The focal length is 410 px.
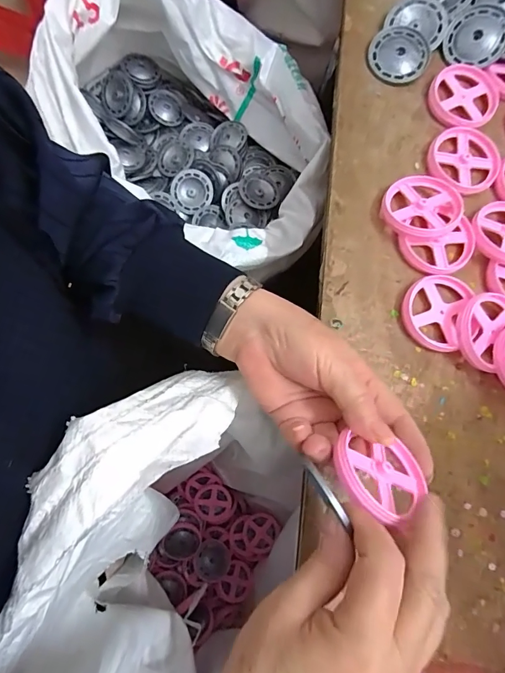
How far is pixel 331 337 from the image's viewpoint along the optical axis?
276 mm

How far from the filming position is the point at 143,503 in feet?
1.06

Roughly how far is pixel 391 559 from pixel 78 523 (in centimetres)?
17.6

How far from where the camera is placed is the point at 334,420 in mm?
286

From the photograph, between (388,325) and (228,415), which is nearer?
(228,415)

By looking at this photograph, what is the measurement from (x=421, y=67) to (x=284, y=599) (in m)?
0.47

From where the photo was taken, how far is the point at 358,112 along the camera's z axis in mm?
396

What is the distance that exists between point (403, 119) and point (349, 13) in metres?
0.13

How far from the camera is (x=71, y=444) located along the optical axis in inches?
10.04

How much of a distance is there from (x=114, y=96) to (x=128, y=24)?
0.09 meters

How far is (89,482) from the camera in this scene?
0.798 ft

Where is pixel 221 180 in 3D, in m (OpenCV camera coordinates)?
(-0.048, -0.222, 0.591)

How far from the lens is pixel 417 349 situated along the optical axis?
1.149 ft

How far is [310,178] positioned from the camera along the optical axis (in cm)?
47.9

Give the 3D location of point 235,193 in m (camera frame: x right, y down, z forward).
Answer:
(-0.027, -0.198, 0.579)

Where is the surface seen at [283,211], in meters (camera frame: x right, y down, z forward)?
(0.033, -0.145, 0.484)

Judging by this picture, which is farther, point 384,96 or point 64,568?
point 384,96

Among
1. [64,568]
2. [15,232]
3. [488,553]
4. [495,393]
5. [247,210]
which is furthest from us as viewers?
[247,210]

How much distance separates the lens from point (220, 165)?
588 mm

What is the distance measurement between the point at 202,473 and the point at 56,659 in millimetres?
388

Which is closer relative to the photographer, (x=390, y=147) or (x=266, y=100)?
(x=390, y=147)

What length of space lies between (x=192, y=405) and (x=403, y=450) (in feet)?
0.48

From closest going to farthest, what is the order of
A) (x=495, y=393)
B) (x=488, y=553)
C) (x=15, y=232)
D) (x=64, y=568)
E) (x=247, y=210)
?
(x=15, y=232), (x=64, y=568), (x=488, y=553), (x=495, y=393), (x=247, y=210)
